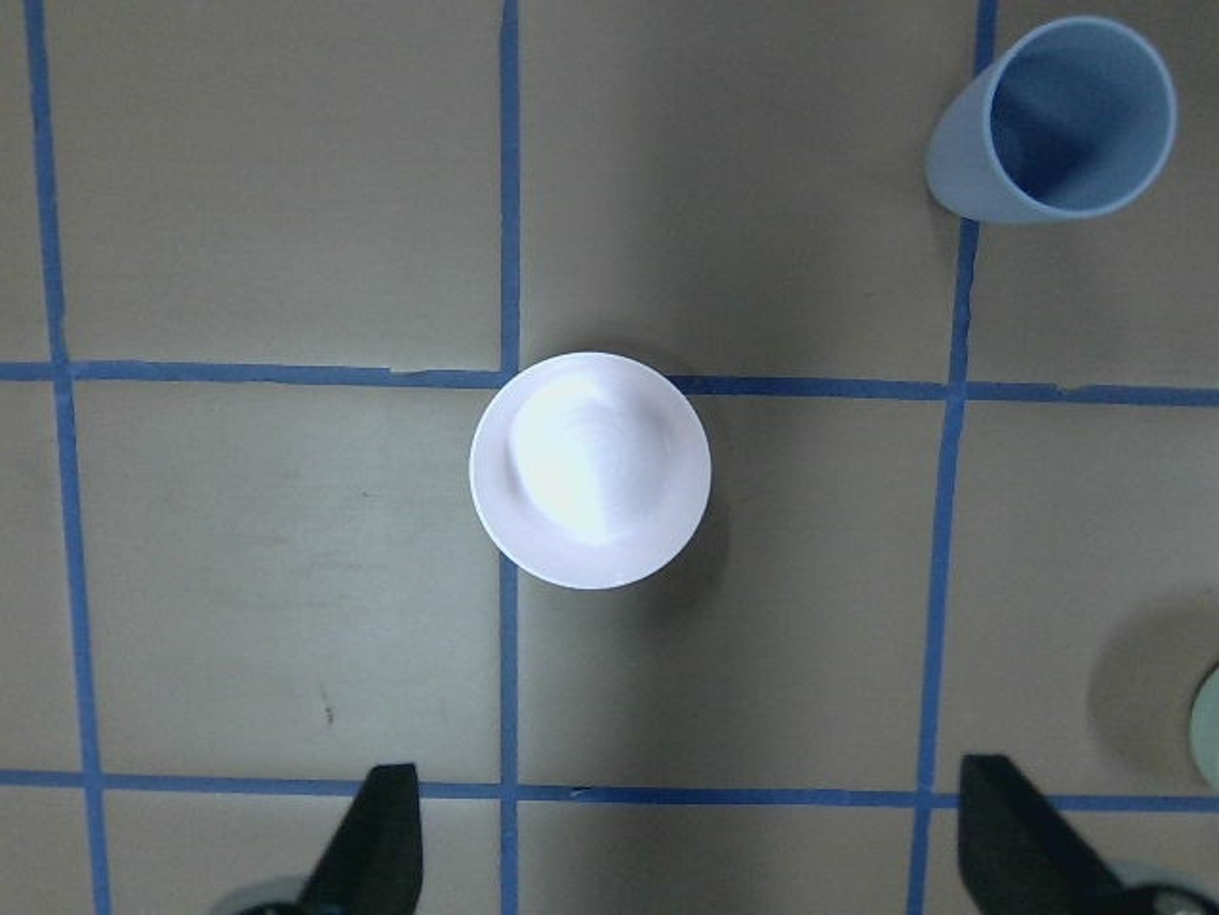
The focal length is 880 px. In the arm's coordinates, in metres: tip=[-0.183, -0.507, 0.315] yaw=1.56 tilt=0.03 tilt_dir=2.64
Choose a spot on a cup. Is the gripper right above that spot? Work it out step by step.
Cup: at (1059, 132)
Going straight down, the gripper lands at: (634, 514)
Error right in the picture: about 0.209 m
Error up in the picture: about 0.187 m
Picture right, in the arm's axes = (cos(yaw), sin(yaw)) = (cos(1.56), sin(1.56)) = (0.011, 1.000)
Picture up, in the arm's axes = (-sin(yaw), cos(yaw)) = (-1.000, 0.011)
Move = error right * picture right + error up * picture up = 0.209 * (0.011, 1.000) + 0.187 * (-1.000, 0.011) = (-0.185, 0.211) m
Target = tip + move = (-0.183, -0.507) + (-0.185, 0.211) = (-0.368, -0.296) m
Length of the move = sqrt((-0.185)^2 + 0.211^2) = 0.281 m
Lined up (within 0.02 m)? 0.281 >= 0.02, so no
